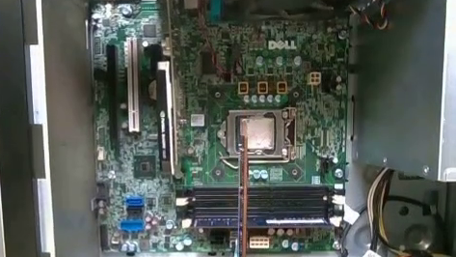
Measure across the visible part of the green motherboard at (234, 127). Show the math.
True span ≈ 24.3 cm
Opposite edges: (95, 127), (345, 127)
Apparent span = 345 - 95 = 250 px
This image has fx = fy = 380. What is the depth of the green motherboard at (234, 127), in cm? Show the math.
Depth = focal length * true span / apparent span = 380 * 24.3 / 250 = 36.9 cm
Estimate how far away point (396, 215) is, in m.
0.388
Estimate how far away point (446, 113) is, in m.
0.226
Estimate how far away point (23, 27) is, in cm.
21.3
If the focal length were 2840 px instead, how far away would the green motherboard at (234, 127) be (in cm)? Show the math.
Depth = focal length * true span / apparent span = 2840 * 24.3 / 250 = 276.0 cm
